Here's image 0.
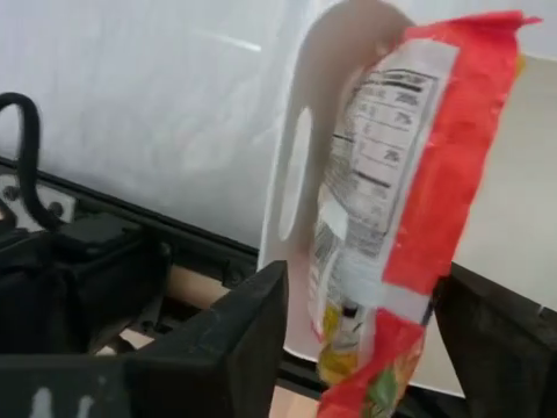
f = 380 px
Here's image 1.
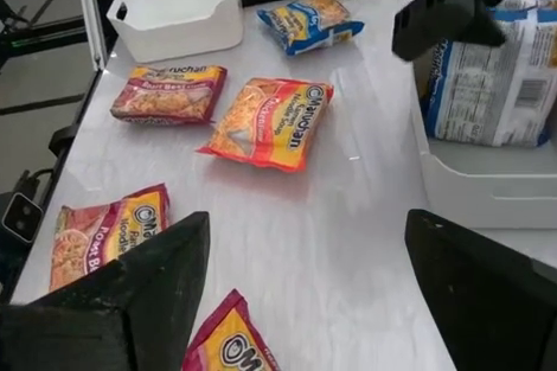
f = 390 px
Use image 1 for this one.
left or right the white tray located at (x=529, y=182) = right
